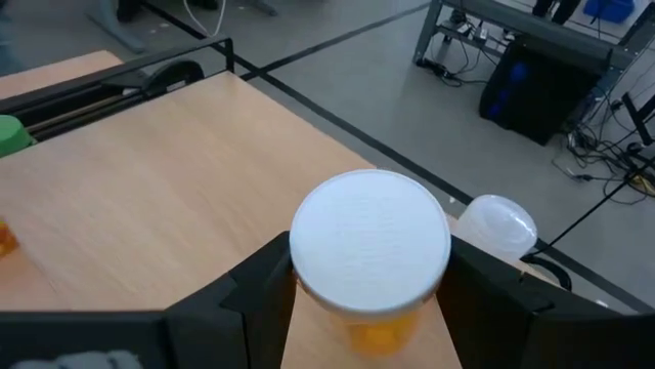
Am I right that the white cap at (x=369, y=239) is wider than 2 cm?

yes

